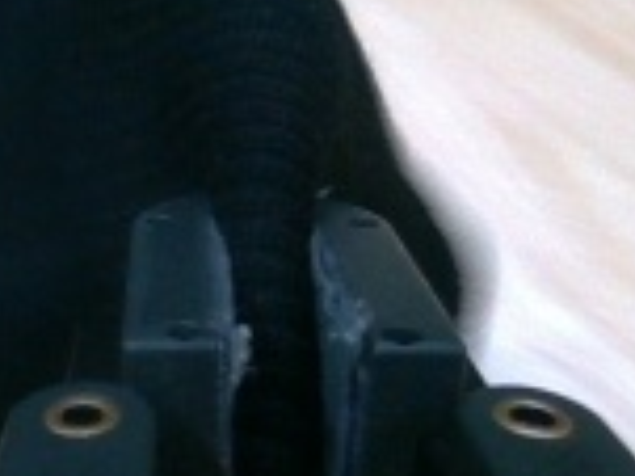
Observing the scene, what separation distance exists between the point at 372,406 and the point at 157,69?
0.042 metres

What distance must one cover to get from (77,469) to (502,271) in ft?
0.619

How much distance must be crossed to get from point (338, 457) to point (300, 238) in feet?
0.071

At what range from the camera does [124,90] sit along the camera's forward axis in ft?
0.307

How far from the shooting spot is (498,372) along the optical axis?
0.224 meters

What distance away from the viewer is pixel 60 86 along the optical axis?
9.3 centimetres

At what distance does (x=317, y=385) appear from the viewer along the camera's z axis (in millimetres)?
88

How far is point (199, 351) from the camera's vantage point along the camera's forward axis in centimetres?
7.3

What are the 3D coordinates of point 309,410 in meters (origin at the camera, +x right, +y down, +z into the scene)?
(-0.001, 0.016, 0.088)

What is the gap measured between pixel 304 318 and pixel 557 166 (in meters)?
0.185

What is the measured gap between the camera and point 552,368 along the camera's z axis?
22.6 centimetres

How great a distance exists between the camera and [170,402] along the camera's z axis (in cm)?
7.4

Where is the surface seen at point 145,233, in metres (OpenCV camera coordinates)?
(-0.017, 0.000, 0.087)

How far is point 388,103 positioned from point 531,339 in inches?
3.17

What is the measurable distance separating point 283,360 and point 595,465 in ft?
0.098

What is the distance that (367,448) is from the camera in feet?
0.255

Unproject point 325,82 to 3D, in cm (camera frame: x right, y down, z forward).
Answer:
(0.1, -1.6, 9.8)

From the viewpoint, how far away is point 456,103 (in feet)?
0.891
